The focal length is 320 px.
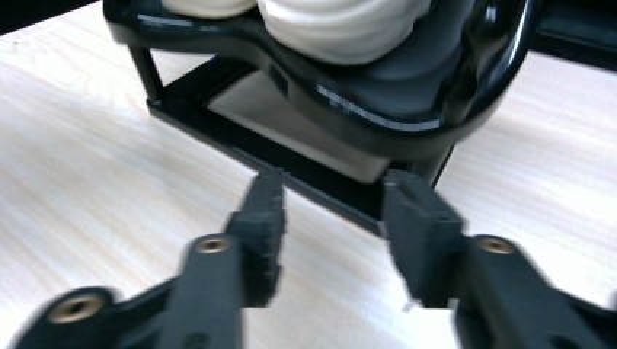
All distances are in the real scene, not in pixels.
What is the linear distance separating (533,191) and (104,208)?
0.339 metres

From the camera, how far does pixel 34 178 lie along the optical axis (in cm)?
25.4

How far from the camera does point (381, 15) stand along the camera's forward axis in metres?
0.149

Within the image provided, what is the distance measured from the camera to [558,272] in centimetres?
21.2

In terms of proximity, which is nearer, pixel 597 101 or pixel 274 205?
pixel 274 205

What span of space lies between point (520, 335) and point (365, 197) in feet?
0.614

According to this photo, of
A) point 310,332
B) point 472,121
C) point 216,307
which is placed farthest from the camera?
point 310,332

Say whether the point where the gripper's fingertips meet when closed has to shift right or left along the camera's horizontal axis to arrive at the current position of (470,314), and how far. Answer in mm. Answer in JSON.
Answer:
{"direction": "right", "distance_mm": 25}

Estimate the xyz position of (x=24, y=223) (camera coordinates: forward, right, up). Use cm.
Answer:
(22.7, -20.6, -3.6)

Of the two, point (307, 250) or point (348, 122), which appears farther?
point (307, 250)

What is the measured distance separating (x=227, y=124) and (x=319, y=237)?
5.27 inches

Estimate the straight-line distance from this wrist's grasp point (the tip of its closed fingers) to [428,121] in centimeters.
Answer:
6.5

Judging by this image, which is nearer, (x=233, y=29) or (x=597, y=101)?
(x=233, y=29)

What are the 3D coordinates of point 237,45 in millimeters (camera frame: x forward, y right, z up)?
(191, -42, 78)

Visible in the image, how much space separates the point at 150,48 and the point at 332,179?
0.515 ft

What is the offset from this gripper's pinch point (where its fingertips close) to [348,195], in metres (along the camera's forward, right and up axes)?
(0.122, 0.021, -0.009)

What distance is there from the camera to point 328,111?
0.157 meters

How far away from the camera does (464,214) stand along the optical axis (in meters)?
0.241

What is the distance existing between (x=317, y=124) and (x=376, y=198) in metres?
0.090

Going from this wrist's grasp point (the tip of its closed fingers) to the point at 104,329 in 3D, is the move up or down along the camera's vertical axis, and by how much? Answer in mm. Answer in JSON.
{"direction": "down", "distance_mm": 20}

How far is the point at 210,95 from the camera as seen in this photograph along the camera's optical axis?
1.054ft

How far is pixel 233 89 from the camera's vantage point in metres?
0.338

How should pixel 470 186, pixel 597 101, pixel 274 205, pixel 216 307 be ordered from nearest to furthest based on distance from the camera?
pixel 216 307, pixel 274 205, pixel 470 186, pixel 597 101

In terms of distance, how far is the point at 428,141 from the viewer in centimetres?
14.7

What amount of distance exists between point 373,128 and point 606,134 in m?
0.302

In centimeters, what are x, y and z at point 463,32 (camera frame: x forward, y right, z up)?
(12.1, 6.0, 5.4)

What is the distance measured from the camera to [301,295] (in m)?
0.198
